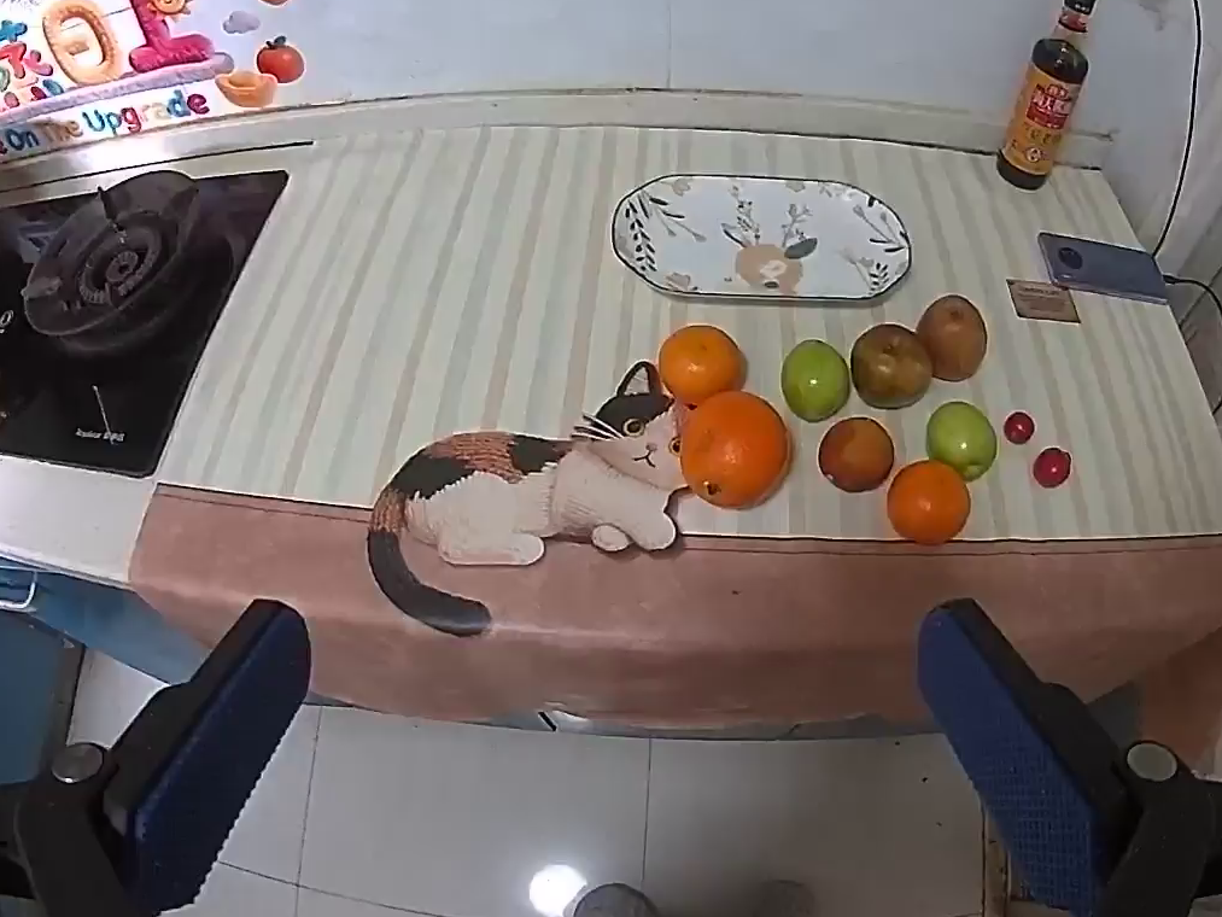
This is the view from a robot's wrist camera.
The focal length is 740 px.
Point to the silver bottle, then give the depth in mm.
I can't tell, because I don't see any silver bottle.
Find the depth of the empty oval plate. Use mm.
Close to 676 mm.
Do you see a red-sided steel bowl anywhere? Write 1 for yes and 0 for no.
0
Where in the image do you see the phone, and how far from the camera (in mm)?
(1104, 268), 647 mm
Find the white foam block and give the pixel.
I don't see any white foam block in this image.
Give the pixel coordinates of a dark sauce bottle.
(1047, 93)
